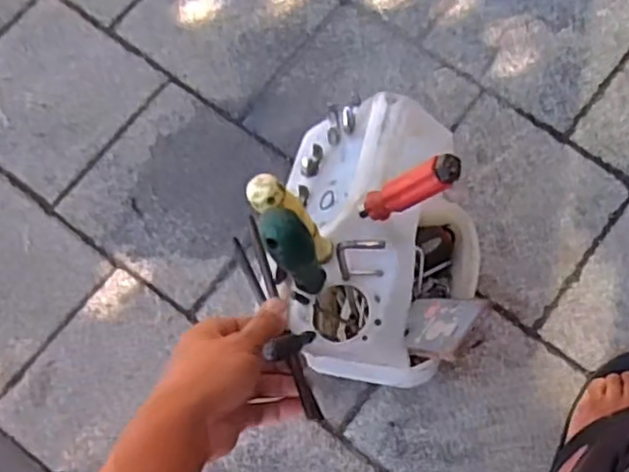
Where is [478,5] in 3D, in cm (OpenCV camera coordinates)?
(24.1, -33.4, 98.8)

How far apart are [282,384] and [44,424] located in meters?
0.431

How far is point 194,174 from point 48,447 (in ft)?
1.292

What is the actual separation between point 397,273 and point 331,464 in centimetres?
36.1

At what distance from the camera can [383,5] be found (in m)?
1.007

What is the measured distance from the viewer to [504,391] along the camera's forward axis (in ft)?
2.683

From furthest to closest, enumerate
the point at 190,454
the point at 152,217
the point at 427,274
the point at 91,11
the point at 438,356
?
the point at 91,11
the point at 152,217
the point at 427,274
the point at 438,356
the point at 190,454

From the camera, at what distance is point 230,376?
0.489 m

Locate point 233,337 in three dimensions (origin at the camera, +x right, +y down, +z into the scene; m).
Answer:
(-0.061, 0.078, 0.520)

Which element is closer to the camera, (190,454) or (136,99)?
(190,454)

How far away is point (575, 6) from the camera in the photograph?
0.968m

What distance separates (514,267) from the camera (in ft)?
2.827

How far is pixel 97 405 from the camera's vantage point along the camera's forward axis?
861mm

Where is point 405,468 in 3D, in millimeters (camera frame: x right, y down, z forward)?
(112, 287, 802)

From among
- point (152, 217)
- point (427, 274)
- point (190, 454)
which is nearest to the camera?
point (190, 454)

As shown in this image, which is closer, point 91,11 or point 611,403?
point 611,403

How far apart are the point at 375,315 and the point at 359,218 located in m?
0.080

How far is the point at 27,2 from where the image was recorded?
3.565ft

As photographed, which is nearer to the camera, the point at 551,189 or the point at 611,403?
the point at 611,403

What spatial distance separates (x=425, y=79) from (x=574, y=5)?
0.247m

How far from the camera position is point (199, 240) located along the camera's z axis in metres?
0.927

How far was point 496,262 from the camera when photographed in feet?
2.855
